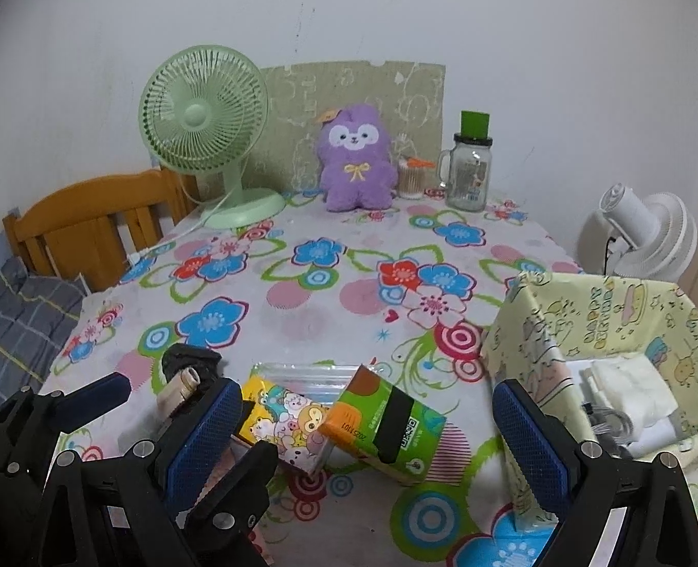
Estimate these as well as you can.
### dist the green-and-orange tissue pack at (389,428) to the paper-wrapped box at (621,311) in centimeters? Reply in plain English.
Around 21.5 centimetres.

### Find out if the paper-wrapped box at (621,311) is farther than 8 centimetres from the camera
yes

### What's the depth to the green-and-orange tissue pack at (389,428) in centimeters? Reply in plain English.
Somewhere near 17.6 centimetres.

### So how far away from us is the surface at (393,333) in this picture in centimeters? Reply in plain English.
About 29.5 centimetres.

